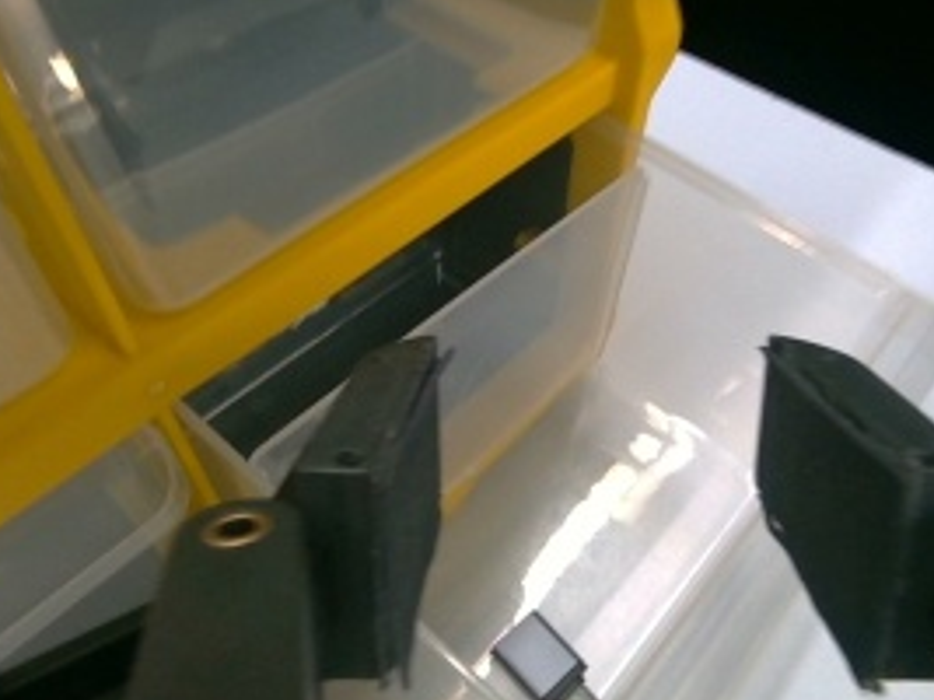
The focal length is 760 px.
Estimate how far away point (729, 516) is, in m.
0.235
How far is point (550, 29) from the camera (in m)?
0.155
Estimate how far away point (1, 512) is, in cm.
10.2
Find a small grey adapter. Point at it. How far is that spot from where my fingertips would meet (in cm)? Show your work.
Where the fingertips would meet: pixel (586, 404), depth ≈ 11.4 cm
Small grey adapter: pixel (543, 659), depth ≈ 17.4 cm
Ahead = object depth - fingertip depth = 17.4 - 11.4 = 6.0 cm
Right of the fingertips ≈ -0.5 cm
Down from the fingertips ≈ 6.3 cm
Straight-line distance = sqrt(ahead^2 + right^2 + down^2) = sqrt(6.0^2 + (-0.5)^2 + 6.3^2) = 8.7 cm
